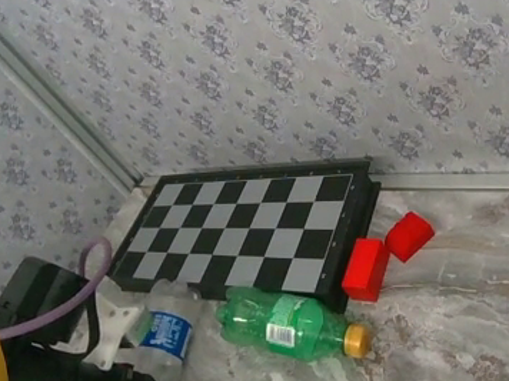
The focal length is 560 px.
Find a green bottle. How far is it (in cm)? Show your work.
Position in the image: (290, 324)
Opposite edges: (218, 308), (370, 344)
Size in the image = √((370 - 218)² + (344 - 308)²) = 156 px
Real size ≈ 16.3 cm
Distance from the camera = focal length · real size / size in the image = 560 · 16.3 / 156 = 58.5 cm
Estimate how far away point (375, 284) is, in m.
0.582
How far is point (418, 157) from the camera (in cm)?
68.2
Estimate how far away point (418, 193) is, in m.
0.660
